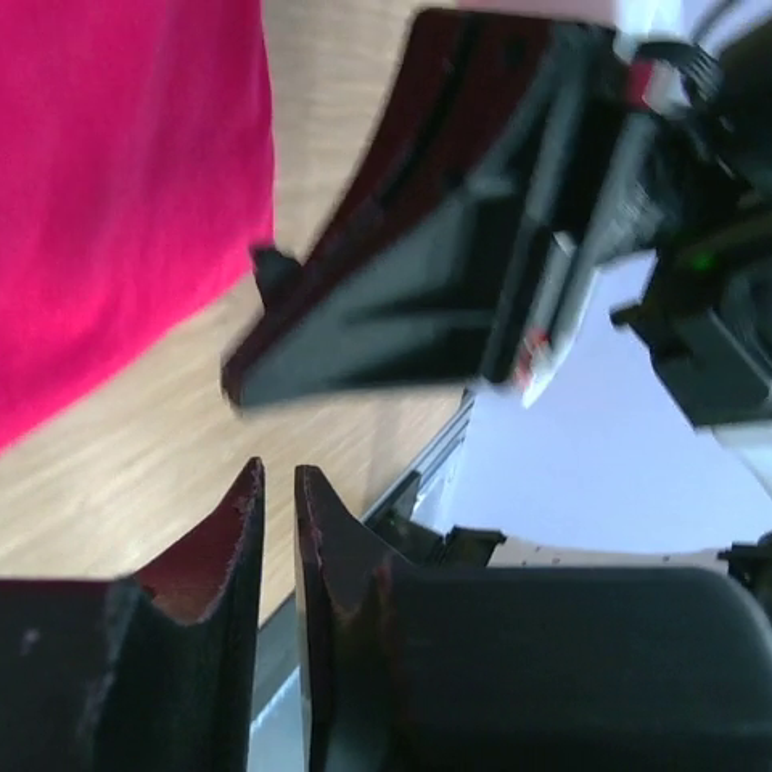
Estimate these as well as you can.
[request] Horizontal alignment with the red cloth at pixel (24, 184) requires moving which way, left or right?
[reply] Left
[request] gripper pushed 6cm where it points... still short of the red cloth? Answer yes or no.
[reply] Yes
